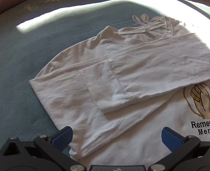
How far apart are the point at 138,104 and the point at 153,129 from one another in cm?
4.4

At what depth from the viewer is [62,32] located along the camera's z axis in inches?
12.13

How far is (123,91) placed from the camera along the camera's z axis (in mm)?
212

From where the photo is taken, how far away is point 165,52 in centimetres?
26.5

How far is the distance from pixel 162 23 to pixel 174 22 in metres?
0.042

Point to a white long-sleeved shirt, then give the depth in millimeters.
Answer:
(137, 89), 215 millimeters

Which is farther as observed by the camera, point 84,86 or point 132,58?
point 132,58

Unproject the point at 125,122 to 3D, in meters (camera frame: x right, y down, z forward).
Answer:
(0.028, 0.052, 0.187)

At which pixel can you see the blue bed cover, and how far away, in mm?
[8,67], 255 mm

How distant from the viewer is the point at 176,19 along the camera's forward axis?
0.334 metres

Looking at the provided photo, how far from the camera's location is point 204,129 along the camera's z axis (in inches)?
6.92

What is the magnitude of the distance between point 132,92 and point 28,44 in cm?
26.8

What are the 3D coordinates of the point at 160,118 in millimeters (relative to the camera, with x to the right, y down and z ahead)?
(83, 49, 190)

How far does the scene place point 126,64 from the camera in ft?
0.805

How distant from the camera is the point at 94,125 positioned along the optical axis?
183 mm

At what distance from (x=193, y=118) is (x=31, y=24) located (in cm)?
46.6

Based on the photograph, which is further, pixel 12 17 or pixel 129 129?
pixel 12 17

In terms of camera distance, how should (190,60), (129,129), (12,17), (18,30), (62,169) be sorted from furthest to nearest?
(12,17), (18,30), (190,60), (129,129), (62,169)

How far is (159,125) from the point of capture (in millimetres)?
184
